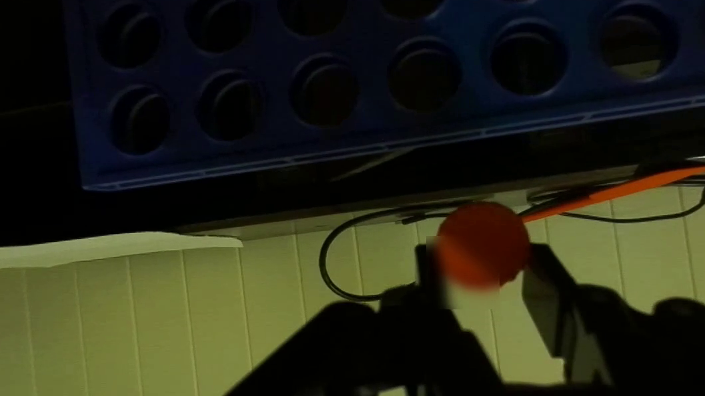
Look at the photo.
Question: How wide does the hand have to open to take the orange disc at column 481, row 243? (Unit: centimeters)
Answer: About 3.0 centimeters.

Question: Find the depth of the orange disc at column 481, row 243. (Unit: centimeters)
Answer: It's roughly 15.5 centimeters from the lens.

